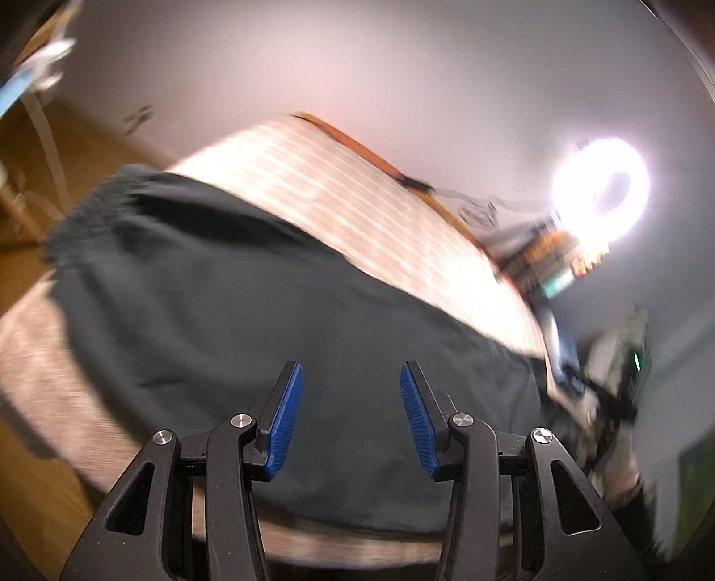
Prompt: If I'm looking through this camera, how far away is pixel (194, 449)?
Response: Pixel (194, 449) sits about 6.1 centimeters away.

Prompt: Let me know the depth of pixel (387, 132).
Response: Its depth is about 44.5 centimeters.

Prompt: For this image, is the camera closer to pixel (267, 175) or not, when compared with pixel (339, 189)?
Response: Yes

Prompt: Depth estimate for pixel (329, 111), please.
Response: Estimated at 43.6 centimeters.

